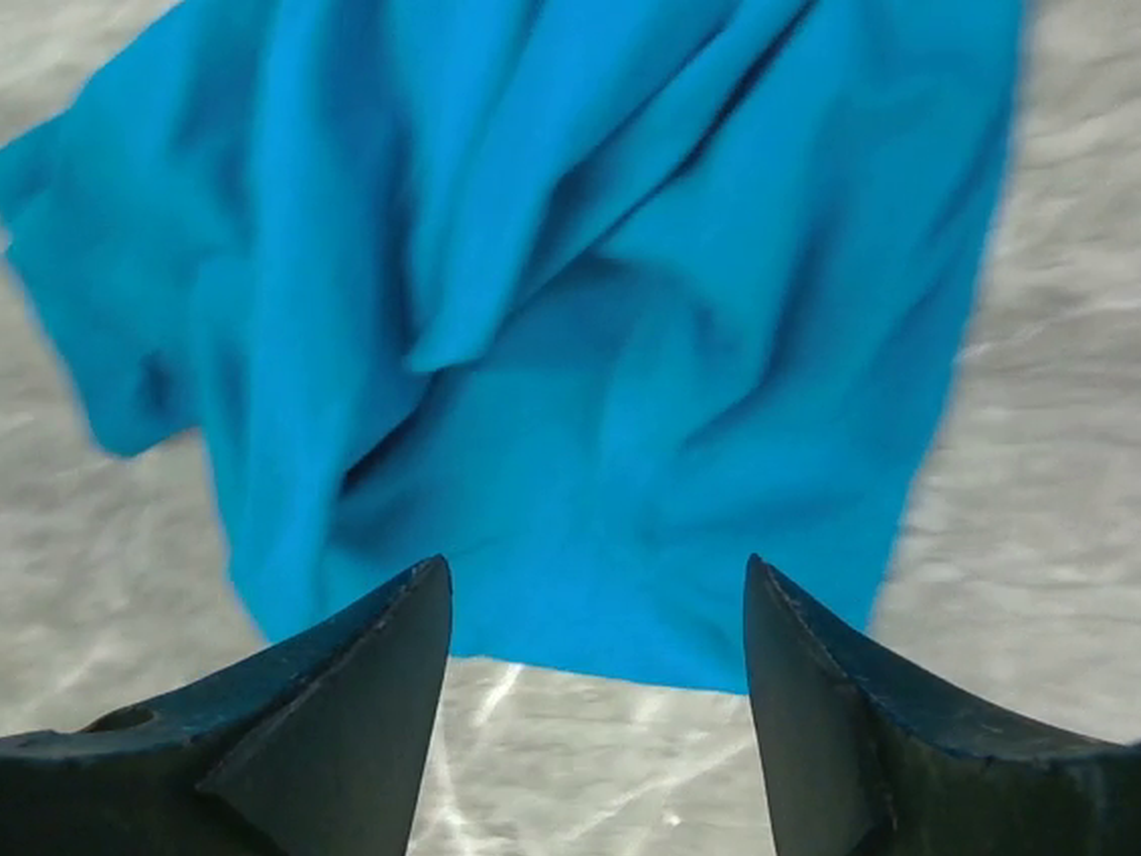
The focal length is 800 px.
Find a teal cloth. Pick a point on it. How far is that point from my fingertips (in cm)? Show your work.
Where the fingertips would meet: pixel (593, 579), depth ≈ 14.9 cm
Teal cloth: pixel (576, 297), depth ≈ 23.9 cm
Ahead = object depth − fingertip depth = 23.9 − 14.9 = 9.0 cm
Right of the fingertips ≈ -0.8 cm
Down from the fingertips ≈ -7.3 cm
Total distance = √(ahead² + right² + down²) = √(9.0² + (-0.8)² + (-7.3)²) = 11.6 cm
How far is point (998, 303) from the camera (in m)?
0.24
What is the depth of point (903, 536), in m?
0.26
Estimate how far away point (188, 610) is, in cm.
31.1
